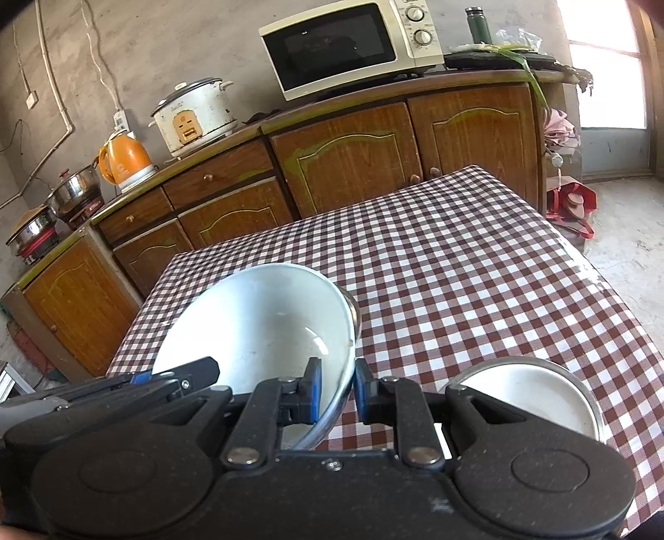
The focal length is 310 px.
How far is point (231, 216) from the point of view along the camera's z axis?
916 millimetres

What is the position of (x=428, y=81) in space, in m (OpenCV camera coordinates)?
(0.242, -0.532, 0.628)

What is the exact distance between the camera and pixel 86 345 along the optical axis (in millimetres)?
995

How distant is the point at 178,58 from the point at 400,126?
1.06 meters

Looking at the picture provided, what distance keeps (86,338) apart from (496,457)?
4.720 ft

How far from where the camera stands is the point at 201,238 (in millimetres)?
968

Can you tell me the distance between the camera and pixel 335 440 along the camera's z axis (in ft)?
1.00

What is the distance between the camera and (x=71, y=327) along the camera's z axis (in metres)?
0.93

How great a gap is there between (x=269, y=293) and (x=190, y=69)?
54.45 inches

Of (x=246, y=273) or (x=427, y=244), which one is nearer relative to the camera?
(x=246, y=273)

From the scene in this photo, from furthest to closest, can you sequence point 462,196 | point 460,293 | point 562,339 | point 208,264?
point 208,264, point 462,196, point 460,293, point 562,339

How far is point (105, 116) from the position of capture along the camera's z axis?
3.497 feet

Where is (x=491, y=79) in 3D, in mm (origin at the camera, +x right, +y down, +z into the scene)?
(415, -553, 589)

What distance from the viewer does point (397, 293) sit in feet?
1.49

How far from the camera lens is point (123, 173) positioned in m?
0.91

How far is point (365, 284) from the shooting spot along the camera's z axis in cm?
49.4

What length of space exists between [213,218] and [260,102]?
1.920 feet

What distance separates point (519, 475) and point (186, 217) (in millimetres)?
1056

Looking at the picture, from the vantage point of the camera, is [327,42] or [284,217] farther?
[284,217]

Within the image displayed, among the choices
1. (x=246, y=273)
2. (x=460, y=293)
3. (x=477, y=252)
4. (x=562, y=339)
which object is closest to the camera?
(x=246, y=273)

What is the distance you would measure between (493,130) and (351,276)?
611mm

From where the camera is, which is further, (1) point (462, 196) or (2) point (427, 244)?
(1) point (462, 196)

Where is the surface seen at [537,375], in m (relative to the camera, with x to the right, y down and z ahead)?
(0.184, 0.076, 0.227)
